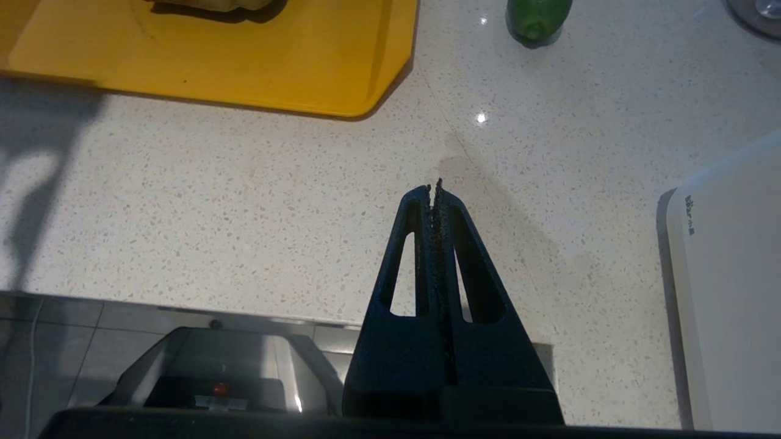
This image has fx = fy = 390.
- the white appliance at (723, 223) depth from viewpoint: 27.4cm
